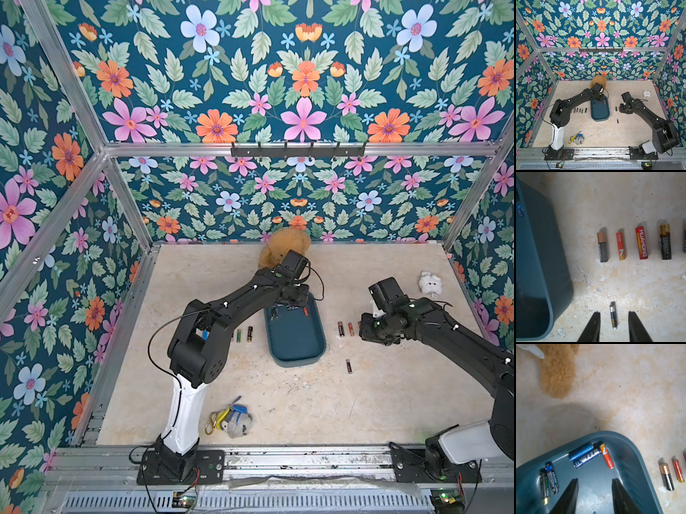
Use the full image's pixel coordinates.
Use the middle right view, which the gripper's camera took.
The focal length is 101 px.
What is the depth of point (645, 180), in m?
0.153
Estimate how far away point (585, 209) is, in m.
0.180
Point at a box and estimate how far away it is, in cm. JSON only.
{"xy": [559, 250], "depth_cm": 18.4}
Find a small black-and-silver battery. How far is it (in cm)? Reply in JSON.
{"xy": [613, 317], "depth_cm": 18.4}
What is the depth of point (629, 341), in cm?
19.3
